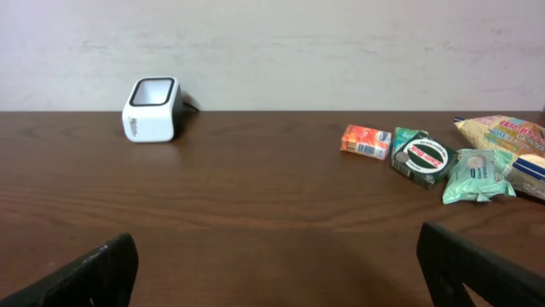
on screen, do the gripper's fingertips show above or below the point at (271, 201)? below
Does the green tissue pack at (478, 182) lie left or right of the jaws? right
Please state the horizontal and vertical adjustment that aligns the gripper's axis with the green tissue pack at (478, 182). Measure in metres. right: 0.254m, then down: 0.101m
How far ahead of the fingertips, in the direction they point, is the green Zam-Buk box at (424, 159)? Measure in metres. 0.273m
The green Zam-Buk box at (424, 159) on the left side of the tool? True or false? false
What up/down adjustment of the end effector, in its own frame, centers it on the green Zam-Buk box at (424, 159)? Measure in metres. down: 0.096m
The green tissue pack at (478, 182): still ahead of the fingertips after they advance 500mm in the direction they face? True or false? false
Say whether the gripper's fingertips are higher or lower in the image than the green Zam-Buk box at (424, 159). lower
